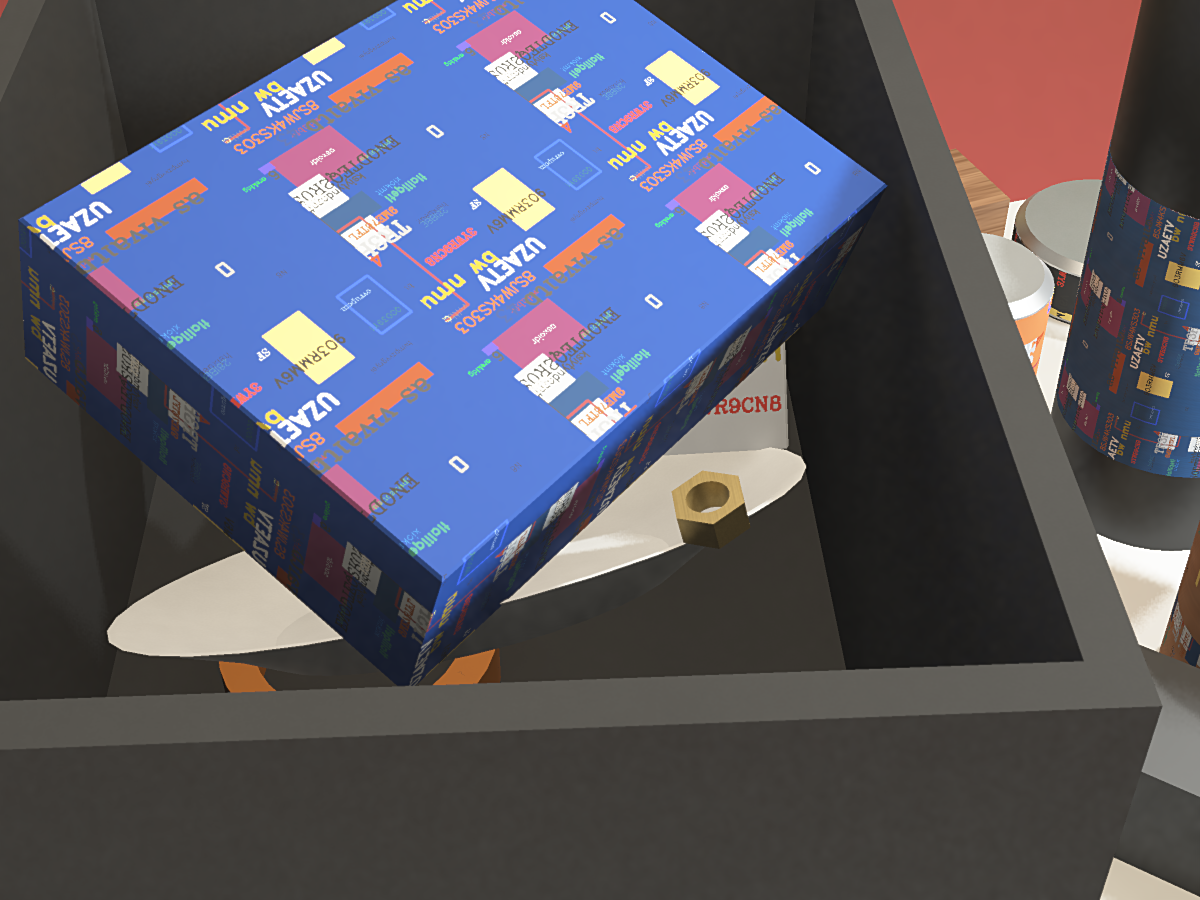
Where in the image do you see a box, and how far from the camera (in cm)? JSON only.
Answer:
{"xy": [438, 296], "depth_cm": 43.8}

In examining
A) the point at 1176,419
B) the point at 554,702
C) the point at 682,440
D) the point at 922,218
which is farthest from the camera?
the point at 1176,419

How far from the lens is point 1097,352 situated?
0.65m

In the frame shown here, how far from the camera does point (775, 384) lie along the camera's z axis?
598 mm

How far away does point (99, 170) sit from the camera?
643 millimetres

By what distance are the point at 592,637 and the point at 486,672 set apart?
0.190 ft

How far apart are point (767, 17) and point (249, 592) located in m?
0.29

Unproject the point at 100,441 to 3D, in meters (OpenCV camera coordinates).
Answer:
(-0.186, -0.003, 0.631)

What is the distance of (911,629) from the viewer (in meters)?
0.52

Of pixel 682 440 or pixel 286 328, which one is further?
pixel 682 440

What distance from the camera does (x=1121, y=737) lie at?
1.138 feet

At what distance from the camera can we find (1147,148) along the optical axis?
59.4 centimetres

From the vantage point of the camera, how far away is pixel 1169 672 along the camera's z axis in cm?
57.8

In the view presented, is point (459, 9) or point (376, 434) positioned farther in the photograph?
point (459, 9)

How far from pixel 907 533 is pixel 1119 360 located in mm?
173

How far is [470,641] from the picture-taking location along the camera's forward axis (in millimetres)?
488

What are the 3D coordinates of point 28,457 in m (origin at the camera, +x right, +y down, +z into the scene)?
(-0.183, 0.002, 0.543)

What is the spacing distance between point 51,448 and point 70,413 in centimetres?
2.7
